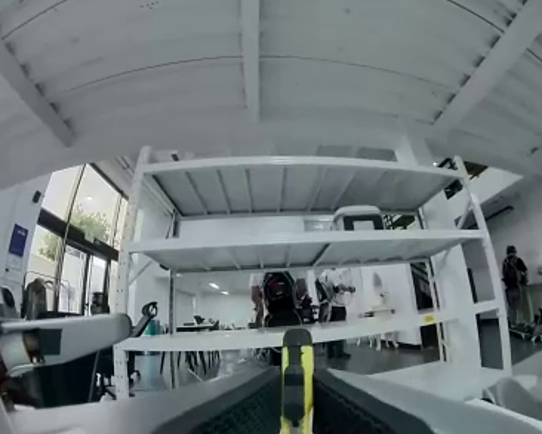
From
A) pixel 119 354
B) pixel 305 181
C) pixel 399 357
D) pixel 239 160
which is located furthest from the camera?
pixel 399 357

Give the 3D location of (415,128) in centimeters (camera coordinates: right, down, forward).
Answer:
(140.9, -95.0, 195.6)

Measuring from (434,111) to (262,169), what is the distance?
6.525ft

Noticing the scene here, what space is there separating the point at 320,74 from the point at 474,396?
2363 mm

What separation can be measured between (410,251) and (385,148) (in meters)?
1.22

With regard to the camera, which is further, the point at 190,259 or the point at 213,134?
the point at 213,134

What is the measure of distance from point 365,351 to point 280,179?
3678 mm

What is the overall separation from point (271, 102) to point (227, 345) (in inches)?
75.68

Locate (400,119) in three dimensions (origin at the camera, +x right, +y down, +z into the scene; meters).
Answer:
(1.279, -1.047, 2.024)

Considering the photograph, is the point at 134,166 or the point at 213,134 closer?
the point at 213,134

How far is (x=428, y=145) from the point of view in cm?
208.2

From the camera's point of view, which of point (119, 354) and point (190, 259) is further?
point (190, 259)

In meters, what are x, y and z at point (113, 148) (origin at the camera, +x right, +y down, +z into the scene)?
(-1.552, -0.715, 2.018)

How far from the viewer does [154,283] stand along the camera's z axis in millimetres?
6398

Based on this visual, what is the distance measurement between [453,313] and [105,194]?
696.7cm

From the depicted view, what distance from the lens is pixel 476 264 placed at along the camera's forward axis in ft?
11.96

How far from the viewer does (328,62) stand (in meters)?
1.59

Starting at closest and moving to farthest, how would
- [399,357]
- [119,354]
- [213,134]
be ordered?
[119,354]
[213,134]
[399,357]

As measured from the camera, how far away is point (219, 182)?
1.27 metres

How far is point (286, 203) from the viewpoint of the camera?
1542 millimetres

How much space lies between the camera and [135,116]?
1.88 meters

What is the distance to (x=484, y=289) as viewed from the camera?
3.29m

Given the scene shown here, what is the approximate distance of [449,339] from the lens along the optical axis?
1.16 metres
